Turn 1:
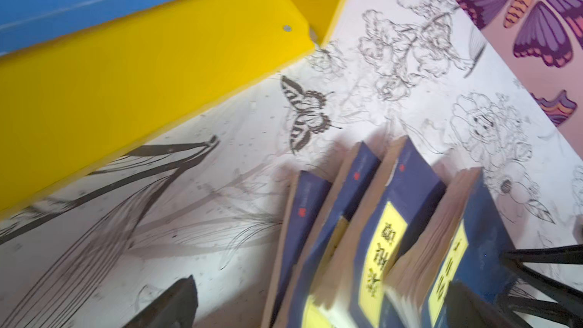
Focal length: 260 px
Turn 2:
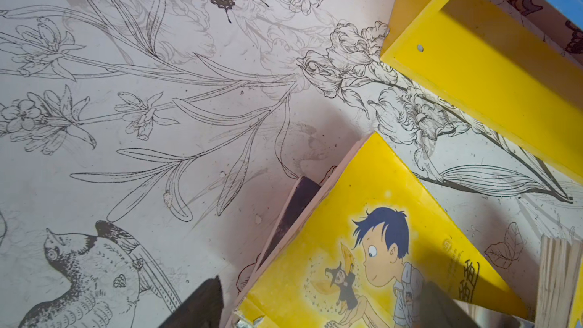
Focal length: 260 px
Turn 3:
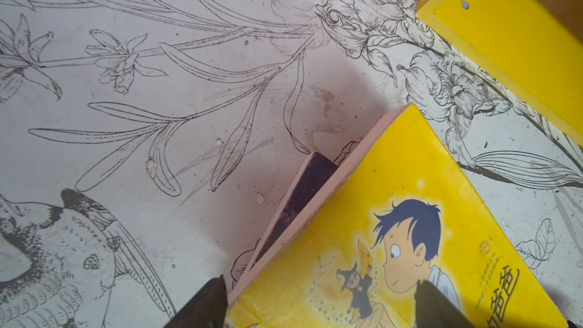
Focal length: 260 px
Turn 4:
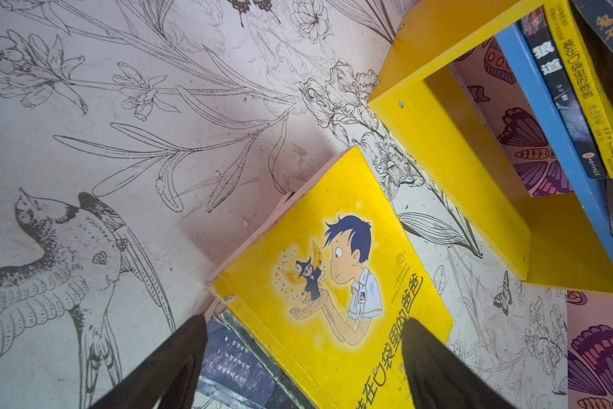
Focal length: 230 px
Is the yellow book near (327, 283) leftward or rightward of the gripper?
Right
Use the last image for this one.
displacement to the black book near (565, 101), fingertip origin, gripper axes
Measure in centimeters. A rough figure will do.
25 centimetres right, 7 centimetres up, 16 centimetres forward
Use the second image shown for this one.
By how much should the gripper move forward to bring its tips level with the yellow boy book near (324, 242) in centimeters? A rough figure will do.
Around 7 centimetres
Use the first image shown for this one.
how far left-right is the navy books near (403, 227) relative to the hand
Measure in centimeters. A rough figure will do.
8 centimetres right
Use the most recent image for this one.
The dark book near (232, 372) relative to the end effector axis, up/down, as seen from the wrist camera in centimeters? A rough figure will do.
9 centimetres down
